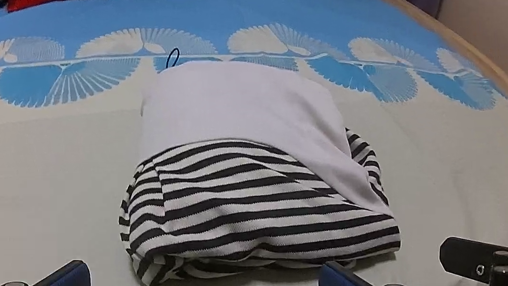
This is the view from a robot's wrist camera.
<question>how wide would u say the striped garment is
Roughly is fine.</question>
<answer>About 12 cm, judging by the image.</answer>
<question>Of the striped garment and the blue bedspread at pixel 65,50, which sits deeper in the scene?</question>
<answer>I'd go with the blue bedspread.</answer>
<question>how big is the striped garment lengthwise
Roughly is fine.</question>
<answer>Roughly 21 cm.</answer>
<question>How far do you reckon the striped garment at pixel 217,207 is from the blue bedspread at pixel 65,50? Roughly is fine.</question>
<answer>approx 55 cm</answer>
